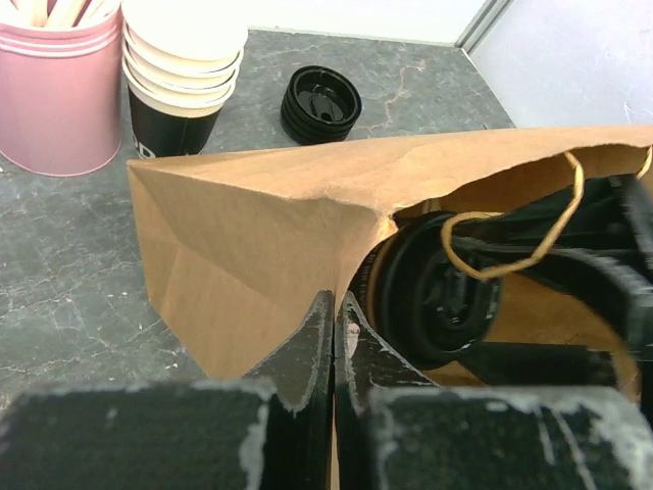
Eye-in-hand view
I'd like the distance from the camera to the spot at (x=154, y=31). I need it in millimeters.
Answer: 313
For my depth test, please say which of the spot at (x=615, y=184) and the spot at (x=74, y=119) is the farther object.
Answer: spot at (x=74, y=119)
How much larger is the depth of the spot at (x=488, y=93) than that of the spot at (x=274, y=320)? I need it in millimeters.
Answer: 587
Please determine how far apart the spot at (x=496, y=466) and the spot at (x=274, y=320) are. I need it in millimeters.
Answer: 167
